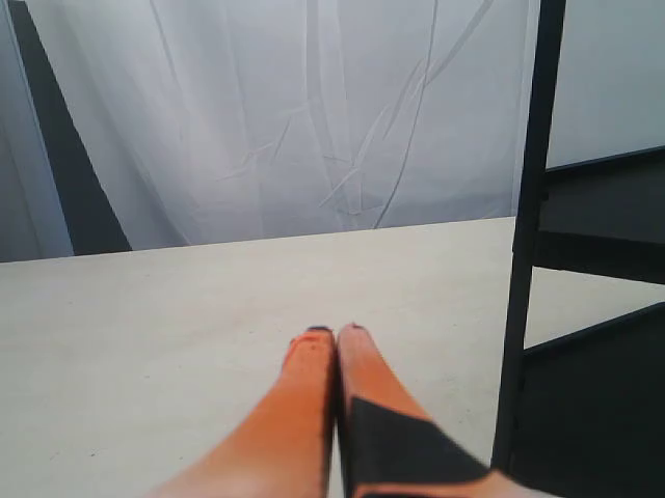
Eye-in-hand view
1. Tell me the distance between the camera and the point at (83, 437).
40.1 centimetres.
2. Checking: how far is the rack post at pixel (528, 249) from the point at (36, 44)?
68.1 centimetres.
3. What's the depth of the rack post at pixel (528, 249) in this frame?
26.4 centimetres.
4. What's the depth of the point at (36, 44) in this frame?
67.3 centimetres.
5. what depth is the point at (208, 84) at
69.1 centimetres.
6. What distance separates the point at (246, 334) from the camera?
51.1 centimetres.
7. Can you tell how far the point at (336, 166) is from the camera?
76.1 centimetres.
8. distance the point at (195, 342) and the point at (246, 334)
4.9 centimetres.
